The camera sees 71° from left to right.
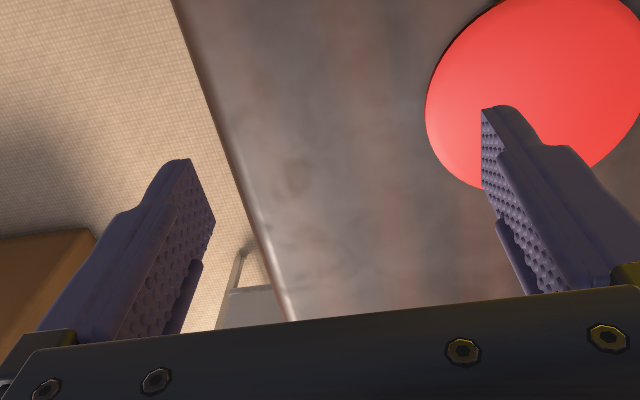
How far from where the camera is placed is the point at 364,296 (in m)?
0.31

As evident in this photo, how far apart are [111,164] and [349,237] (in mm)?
1045

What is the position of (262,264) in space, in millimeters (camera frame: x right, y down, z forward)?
(-171, 192, 1336)

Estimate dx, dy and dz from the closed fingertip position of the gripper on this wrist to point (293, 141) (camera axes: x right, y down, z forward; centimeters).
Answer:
(-2.0, -2.2, 9.4)

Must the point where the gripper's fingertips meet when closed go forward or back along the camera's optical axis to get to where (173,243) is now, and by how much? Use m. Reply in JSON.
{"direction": "back", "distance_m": 0.022}

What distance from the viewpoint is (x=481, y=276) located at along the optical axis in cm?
29.8

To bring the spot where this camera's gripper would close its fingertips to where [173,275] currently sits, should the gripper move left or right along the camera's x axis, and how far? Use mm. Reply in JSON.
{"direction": "left", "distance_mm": 47}

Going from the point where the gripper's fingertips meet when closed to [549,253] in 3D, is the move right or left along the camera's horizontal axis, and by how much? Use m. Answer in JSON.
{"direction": "right", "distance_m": 0.040}

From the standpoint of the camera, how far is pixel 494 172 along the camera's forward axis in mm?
132

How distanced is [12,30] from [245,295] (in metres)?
0.79

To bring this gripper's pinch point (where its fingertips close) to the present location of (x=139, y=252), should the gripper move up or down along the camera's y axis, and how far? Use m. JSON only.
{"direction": "down", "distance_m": 0.023}

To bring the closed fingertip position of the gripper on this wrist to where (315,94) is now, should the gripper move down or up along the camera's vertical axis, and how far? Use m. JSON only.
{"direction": "up", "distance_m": 0.044}

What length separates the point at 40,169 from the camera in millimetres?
1176

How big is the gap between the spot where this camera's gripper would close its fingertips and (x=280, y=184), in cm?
11.4

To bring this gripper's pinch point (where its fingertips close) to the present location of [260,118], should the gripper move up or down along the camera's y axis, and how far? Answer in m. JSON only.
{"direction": "up", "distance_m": 0.033}

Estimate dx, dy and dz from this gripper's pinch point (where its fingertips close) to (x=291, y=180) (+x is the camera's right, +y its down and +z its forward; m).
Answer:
(-0.022, -0.001, 0.108)

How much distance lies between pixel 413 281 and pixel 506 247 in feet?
0.61

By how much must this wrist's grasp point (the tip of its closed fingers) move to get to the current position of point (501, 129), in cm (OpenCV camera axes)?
(4.5, -0.9, -2.8)

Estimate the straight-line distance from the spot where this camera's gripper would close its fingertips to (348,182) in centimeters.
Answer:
10.8

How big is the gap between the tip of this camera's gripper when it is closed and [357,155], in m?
0.10
